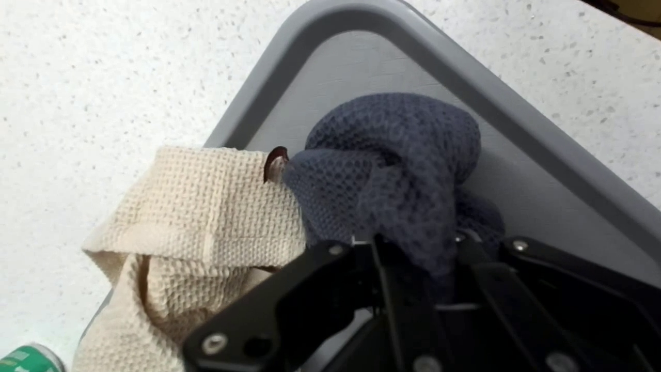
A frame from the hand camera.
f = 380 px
Input: How much extra depth does the spot at pixel (204,102) have over the spot at pixel (514,126)? (Unit: millimetres) Digits only.
Output: 55
Input: Which is closest to the camera between the spot at pixel (130,107) and the cream waffle-weave towel near (232,212)?
Output: cream waffle-weave towel near (232,212)
Input: how far away is the spot at pixel (327,217) from the camera in this shot
(Unit: millimetres) Digits only.
Output: 171
Input: Report the depth value at the spot at pixel (236,279). (Unit: millimetres) Digits only.
Output: 240
